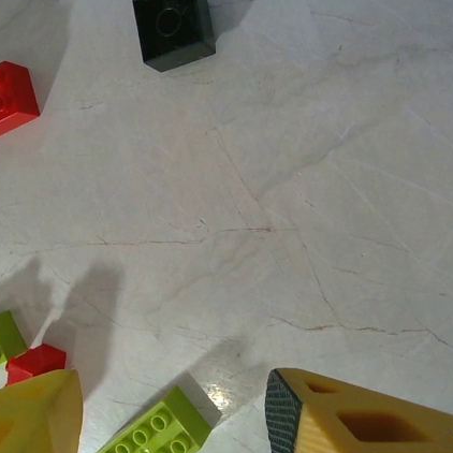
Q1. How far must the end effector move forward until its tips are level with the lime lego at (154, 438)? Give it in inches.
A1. Approximately 3.5in

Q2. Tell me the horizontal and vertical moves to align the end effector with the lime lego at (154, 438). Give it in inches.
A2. Left 0.4in; down 5.1in

